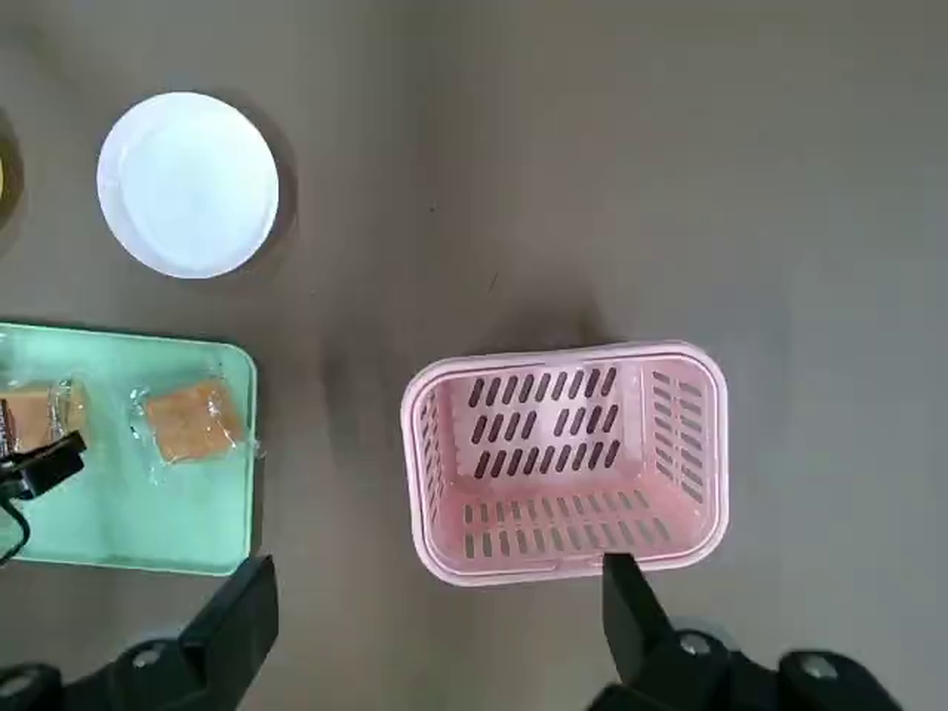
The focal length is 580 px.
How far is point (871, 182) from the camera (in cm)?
60.5
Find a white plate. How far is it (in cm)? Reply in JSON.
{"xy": [188, 184], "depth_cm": 59.4}
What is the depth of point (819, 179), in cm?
60.4
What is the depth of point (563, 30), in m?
0.580
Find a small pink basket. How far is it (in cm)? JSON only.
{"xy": [551, 459], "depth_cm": 64.4}
